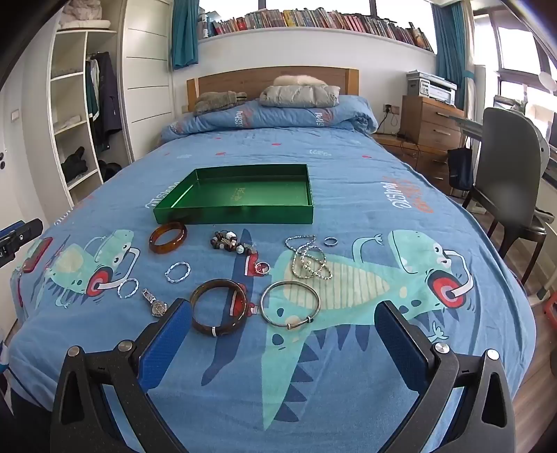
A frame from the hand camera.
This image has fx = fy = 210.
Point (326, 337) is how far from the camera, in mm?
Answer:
It's roughly 198mm from the lens.
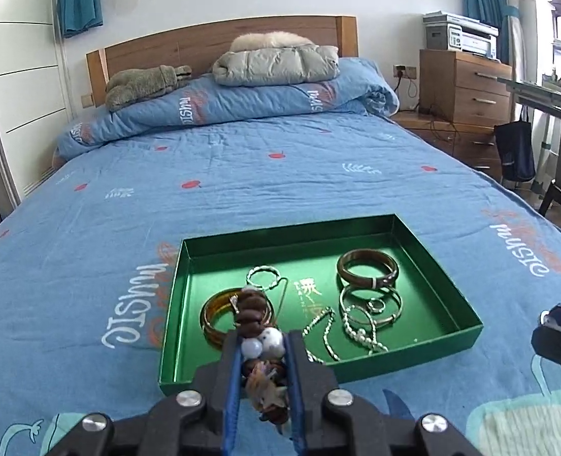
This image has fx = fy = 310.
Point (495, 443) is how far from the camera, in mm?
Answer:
It's roughly 169mm from the lens.
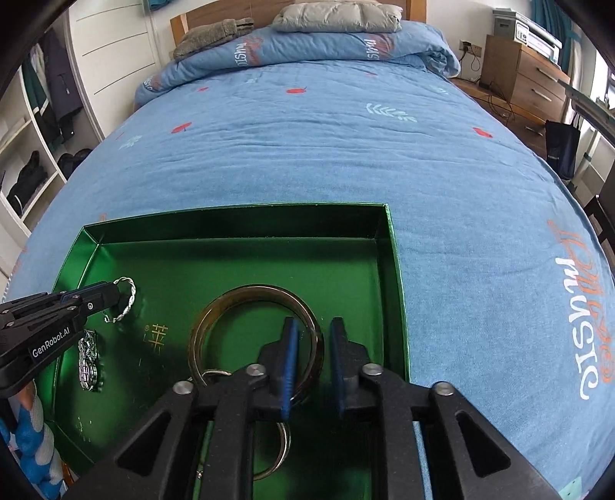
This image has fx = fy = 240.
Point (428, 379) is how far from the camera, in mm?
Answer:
It's roughly 111mm from the lens.
